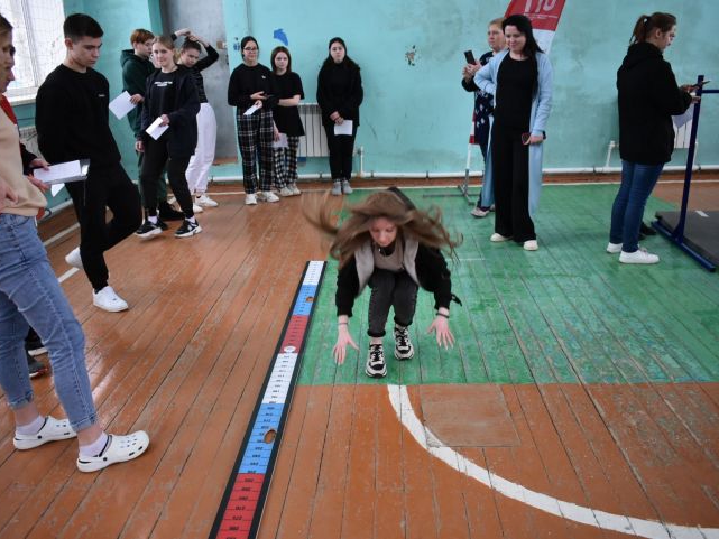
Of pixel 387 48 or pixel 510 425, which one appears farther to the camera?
pixel 387 48

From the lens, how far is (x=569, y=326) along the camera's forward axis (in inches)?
135

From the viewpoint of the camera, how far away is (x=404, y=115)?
279 inches

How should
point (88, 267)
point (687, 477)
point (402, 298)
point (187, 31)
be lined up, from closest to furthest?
point (687, 477)
point (402, 298)
point (88, 267)
point (187, 31)

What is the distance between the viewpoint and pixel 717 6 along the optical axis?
21.9ft

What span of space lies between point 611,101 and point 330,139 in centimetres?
344

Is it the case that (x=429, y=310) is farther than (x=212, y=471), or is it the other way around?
(x=429, y=310)

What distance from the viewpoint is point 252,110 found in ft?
19.3

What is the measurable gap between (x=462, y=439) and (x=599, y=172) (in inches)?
226

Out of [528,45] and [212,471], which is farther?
[528,45]

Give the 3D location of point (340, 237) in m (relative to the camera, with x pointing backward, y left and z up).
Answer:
(-2.46, 0.08, 0.14)

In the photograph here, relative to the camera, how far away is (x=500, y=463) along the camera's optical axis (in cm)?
232

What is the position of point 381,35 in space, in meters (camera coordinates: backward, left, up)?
(-6.79, -0.26, 2.77)

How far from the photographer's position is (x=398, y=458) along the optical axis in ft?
7.70

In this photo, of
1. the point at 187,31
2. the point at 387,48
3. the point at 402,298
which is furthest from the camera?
the point at 387,48

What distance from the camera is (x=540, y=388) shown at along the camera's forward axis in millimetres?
2800

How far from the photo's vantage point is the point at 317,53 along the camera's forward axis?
22.5 ft

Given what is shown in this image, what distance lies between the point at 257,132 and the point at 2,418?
407 cm

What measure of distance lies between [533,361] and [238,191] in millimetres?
4824

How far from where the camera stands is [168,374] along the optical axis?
3.00m

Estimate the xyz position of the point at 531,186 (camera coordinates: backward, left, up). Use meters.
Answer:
(-4.59, -1.36, 0.66)

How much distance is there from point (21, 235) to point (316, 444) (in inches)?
55.0

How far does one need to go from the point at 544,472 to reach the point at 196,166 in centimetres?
487
